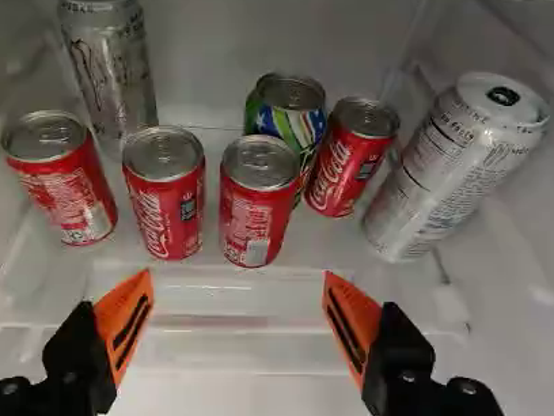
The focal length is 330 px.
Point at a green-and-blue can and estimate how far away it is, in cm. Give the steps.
Location: (295, 127)
Edge pixels: (245, 121), (318, 146)
Span in the image = sqrt((318 - 245)^2 + (146 - 121)^2) = 77 px
Real span: about 6.2 cm
Distance = focal length * real span / span in the image = 330 * 6.2 / 77 = 26.6 cm
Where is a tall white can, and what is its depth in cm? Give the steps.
Location: (455, 169)
Edge pixels: (415, 132), (482, 197)
Span in the image = sqrt((482 - 415)^2 + (197 - 132)^2) = 93 px
Real span: about 6.3 cm
Distance = focal length * real span / span in the image = 330 * 6.3 / 93 = 22.4 cm
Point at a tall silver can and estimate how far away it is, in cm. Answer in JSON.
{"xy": [112, 74], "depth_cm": 26.3}
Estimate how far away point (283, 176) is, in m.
0.218
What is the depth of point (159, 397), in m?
0.533
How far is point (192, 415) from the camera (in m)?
0.524
